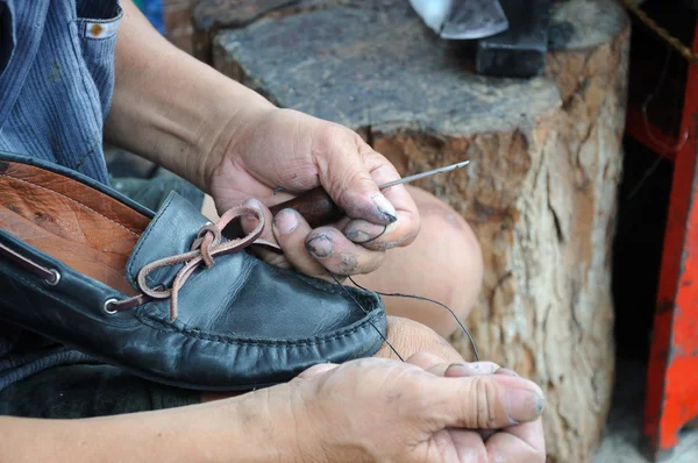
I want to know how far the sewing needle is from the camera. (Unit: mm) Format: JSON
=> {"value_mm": 721}
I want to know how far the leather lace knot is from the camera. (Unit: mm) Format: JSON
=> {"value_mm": 680}
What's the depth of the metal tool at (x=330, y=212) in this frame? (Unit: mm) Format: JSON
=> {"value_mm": 759}
